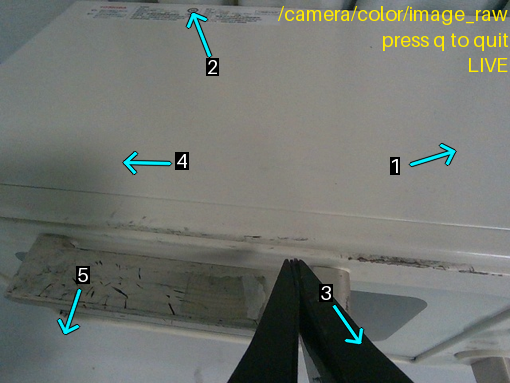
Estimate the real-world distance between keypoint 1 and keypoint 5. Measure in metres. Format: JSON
{"answer_m": 0.329}
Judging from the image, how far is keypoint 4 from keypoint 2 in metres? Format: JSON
{"answer_m": 0.150}
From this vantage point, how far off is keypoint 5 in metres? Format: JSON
{"answer_m": 0.283}
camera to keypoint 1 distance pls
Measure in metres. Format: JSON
{"answer_m": 0.140}
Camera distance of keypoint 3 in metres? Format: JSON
{"answer_m": 0.066}
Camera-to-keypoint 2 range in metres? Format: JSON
{"answer_m": 0.231}
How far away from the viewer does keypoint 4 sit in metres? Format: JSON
{"answer_m": 0.139}
